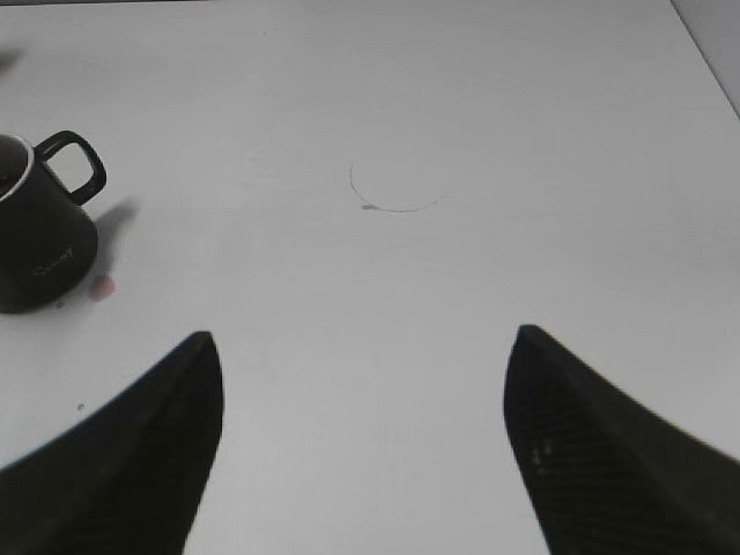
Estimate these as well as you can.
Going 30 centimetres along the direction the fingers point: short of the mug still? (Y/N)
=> N.
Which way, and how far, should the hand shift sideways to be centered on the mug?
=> Left 19.6 centimetres.
